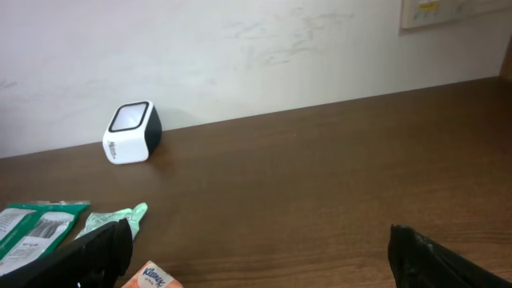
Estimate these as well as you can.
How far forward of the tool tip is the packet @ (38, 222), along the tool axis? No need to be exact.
22 centimetres
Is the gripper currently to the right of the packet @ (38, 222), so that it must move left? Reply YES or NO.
YES
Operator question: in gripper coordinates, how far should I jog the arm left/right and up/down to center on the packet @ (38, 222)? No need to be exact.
left 31 centimetres and down 19 centimetres
